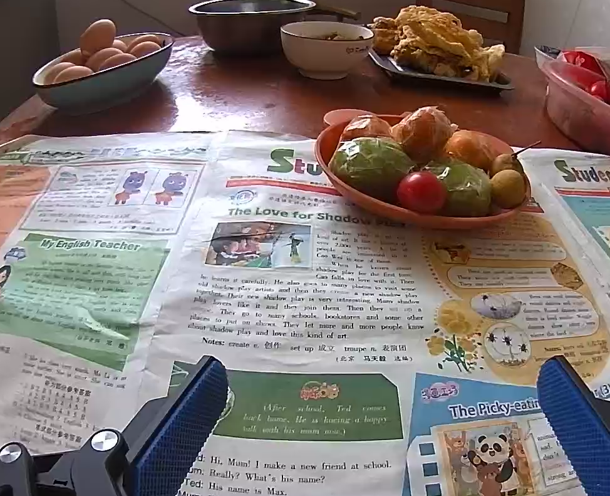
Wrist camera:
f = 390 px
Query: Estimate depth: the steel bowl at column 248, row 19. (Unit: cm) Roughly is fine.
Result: Maybe 44 cm.
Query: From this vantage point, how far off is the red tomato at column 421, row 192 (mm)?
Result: That's 212 mm.
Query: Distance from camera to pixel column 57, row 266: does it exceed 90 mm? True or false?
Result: True
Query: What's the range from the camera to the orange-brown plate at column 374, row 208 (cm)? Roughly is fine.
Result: The orange-brown plate at column 374, row 208 sits about 23 cm away.
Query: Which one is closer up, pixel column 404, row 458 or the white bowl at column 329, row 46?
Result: Pretty sure it's pixel column 404, row 458.
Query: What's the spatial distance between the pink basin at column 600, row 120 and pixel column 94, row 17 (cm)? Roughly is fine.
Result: Around 131 cm.
